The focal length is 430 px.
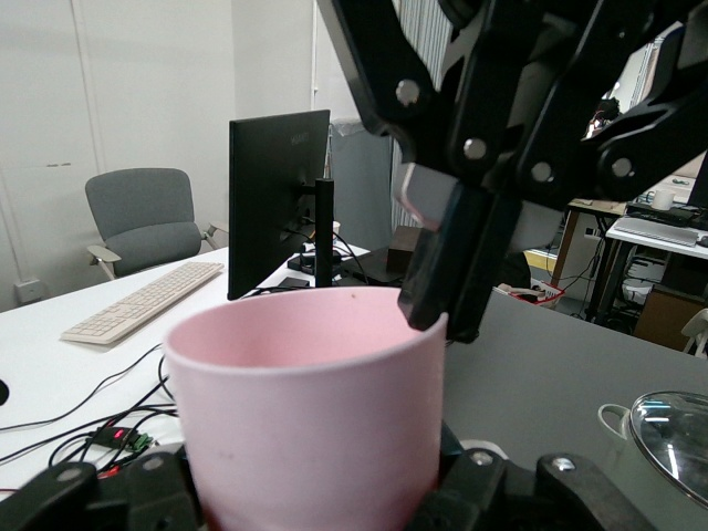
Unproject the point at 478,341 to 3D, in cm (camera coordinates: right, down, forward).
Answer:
(27.9, 16.4, 98.7)

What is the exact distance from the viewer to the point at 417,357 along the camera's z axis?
92 millimetres

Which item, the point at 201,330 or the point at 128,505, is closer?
the point at 128,505

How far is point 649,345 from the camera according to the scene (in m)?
1.018

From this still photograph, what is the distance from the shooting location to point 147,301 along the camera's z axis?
103.4 cm

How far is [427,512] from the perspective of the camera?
0.084m

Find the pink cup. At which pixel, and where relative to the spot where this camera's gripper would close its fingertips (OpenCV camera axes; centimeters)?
(309, 408), offset (0.1, -3.6, -8.3)

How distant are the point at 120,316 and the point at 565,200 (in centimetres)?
104.0

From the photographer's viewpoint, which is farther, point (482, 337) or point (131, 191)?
point (131, 191)

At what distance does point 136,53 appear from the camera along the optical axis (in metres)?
2.037

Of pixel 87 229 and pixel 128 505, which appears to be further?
pixel 87 229

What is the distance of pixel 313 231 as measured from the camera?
1126 millimetres

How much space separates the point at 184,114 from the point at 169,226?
0.718m

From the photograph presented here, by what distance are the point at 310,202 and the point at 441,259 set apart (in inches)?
38.62

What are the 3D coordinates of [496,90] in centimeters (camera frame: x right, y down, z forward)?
(3.5, -4.6, 10.8)

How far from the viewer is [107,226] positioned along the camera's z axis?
179.1 cm

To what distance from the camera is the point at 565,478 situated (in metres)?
0.100

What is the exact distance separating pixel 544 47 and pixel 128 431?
2.449 ft
